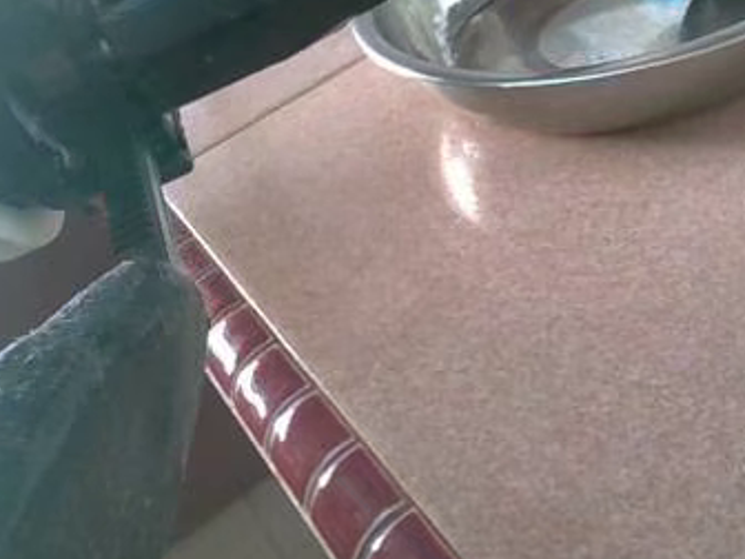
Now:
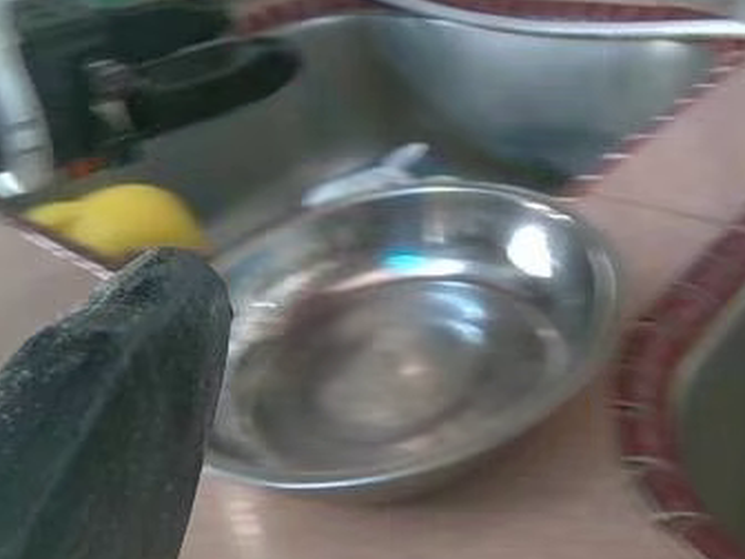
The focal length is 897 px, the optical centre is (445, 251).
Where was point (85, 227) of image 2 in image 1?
out of view
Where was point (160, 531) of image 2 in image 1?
on the gripper
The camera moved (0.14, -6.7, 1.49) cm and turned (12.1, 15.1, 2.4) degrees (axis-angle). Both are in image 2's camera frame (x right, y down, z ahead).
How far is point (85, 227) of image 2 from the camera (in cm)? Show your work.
In image 1: out of view, so can't triangulate
Depth ≈ 56.2 cm
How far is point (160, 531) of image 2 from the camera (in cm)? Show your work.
In image 1: it moves with the camera, so can't triangulate
Depth ≈ 8.0 cm
